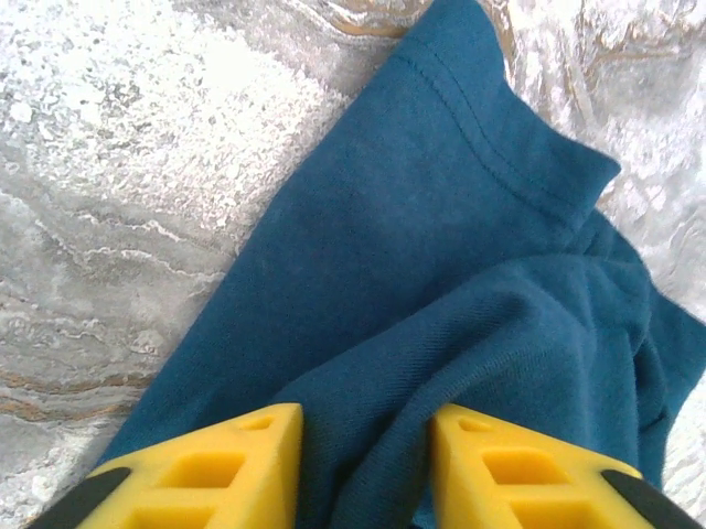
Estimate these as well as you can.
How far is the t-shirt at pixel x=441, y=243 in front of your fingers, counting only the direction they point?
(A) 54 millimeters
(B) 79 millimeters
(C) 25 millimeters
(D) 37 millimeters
A
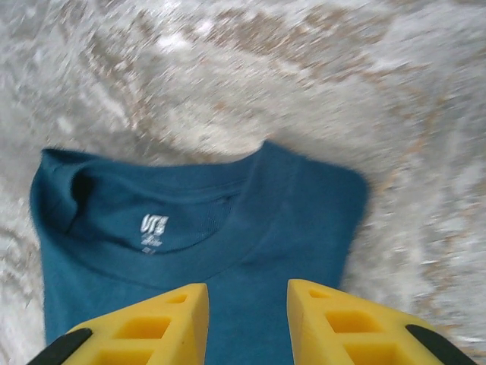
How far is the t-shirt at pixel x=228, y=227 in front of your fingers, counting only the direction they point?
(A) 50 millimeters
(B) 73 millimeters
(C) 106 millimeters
B
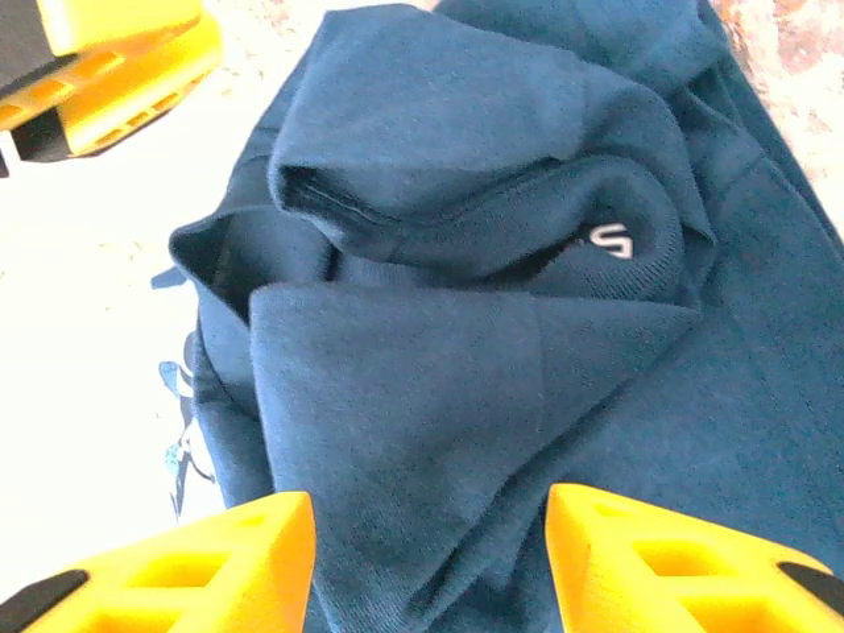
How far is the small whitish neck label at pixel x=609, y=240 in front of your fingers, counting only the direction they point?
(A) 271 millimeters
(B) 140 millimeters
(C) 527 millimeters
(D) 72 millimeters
D
